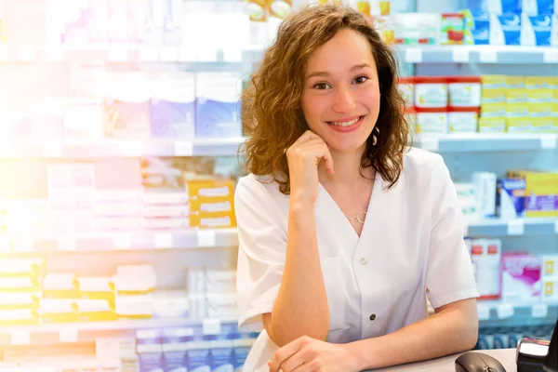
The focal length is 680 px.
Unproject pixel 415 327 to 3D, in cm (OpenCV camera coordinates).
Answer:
(30, 31, 148)

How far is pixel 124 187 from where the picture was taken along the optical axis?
10.1 feet

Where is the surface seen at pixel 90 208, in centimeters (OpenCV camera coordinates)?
(-81, 10, 293)

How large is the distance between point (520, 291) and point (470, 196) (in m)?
0.53

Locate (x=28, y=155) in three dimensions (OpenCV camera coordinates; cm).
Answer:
(-102, -12, 278)

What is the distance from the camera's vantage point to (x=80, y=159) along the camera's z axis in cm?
317

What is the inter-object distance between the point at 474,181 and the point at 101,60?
1764 millimetres

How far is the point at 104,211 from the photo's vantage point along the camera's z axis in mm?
2926

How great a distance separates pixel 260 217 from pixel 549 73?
233 centimetres

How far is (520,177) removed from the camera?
10.6ft

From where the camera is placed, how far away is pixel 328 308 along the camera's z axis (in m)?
1.63

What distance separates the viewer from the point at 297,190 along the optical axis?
5.34ft

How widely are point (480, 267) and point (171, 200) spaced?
1.47m

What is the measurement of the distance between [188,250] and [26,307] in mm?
782

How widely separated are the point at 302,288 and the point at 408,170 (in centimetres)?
47

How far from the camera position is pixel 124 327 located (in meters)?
2.93

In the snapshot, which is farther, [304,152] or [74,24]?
[74,24]

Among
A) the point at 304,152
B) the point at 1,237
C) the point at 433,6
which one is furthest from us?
the point at 433,6

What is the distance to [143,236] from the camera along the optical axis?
2.86 m

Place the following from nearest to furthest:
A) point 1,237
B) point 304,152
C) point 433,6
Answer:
point 304,152
point 1,237
point 433,6

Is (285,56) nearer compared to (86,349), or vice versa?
(285,56)

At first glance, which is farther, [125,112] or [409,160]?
[125,112]

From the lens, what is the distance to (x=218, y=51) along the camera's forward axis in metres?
2.78
